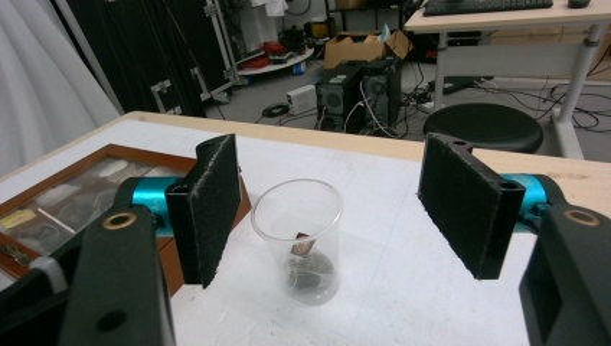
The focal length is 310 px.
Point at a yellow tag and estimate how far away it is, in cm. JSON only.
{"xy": [22, 215], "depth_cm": 36.5}
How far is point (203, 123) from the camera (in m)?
0.663
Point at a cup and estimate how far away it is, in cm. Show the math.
Location: (296, 214)
Endpoints: (293, 296), (298, 178)
Apparent span = √((298 − 293)² + (296 − 178)²) = 118 px
Physical span ≈ 10.0 cm
Depth = focal length × physical span ÷ apparent span = 310 × 10.0 ÷ 118 = 26.3 cm
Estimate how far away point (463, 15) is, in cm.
122.2
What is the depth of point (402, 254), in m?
0.300
